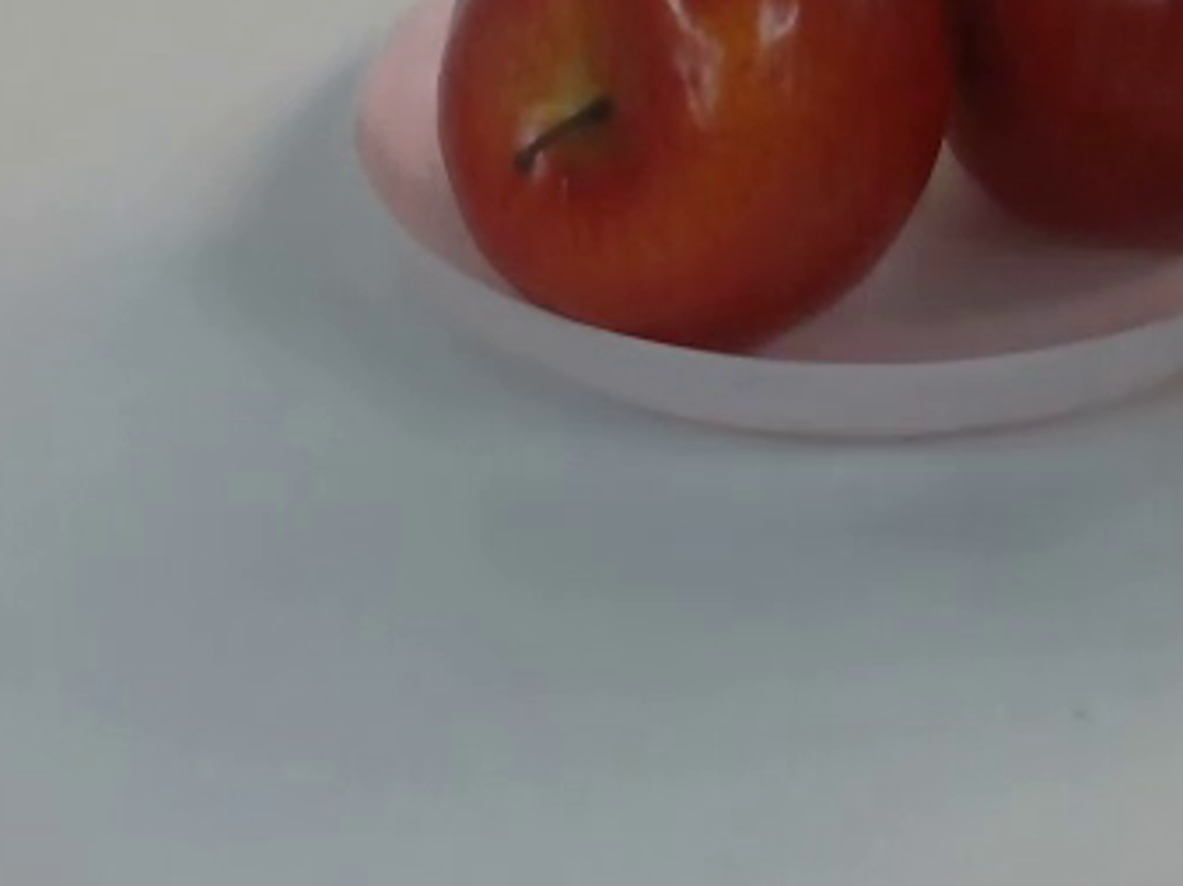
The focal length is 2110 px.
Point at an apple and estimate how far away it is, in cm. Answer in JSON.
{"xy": [694, 61], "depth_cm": 30.5}
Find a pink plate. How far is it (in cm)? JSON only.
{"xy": [992, 323], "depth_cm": 35.7}
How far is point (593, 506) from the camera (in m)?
0.340
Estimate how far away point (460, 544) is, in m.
0.336
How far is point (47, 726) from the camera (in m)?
0.315
